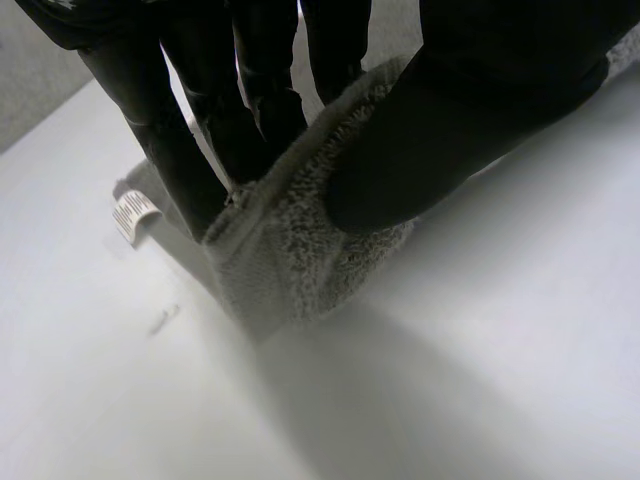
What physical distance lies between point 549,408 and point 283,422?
142mm

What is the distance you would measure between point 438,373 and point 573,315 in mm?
80

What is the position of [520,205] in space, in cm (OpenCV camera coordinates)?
(12.9, -2.4, 25.3)

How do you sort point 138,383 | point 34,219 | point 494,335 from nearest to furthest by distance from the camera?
point 494,335, point 138,383, point 34,219

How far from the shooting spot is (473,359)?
0.707 ft

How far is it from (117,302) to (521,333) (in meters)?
0.293

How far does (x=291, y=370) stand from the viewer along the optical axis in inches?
9.56

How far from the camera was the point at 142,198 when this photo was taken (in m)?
0.373

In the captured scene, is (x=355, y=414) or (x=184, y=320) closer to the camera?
(x=355, y=414)

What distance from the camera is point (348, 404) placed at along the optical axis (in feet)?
0.732

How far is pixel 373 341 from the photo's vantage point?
0.236 meters

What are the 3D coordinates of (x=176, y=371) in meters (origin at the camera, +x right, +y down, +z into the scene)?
(-0.098, 0.087, 0.266)

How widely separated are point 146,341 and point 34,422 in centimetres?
10.4

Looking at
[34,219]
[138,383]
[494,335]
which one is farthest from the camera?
[34,219]

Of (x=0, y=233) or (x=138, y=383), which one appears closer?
(x=138, y=383)

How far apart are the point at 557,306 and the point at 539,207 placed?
0.067 meters

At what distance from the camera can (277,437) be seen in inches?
8.87

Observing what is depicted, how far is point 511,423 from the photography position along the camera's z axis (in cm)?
19.6

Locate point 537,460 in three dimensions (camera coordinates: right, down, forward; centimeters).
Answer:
(10.3, 10.4, 18.6)

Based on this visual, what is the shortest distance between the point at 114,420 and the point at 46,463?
57mm

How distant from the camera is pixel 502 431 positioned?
196 mm

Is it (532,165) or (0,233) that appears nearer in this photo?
(532,165)

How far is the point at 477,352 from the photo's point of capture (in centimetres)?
21.7
